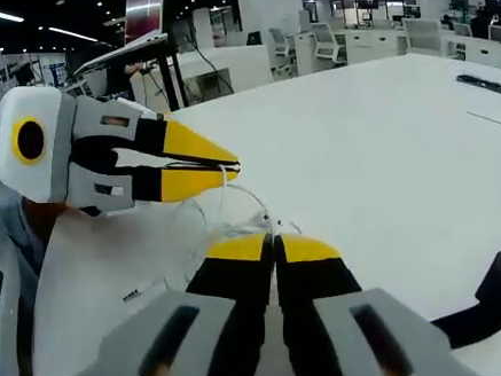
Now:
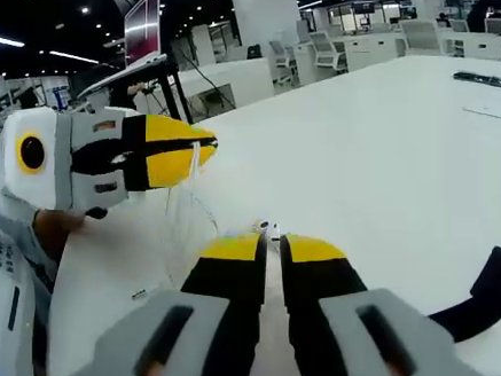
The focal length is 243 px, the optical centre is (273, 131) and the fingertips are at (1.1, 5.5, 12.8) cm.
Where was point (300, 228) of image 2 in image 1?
[297, 225]
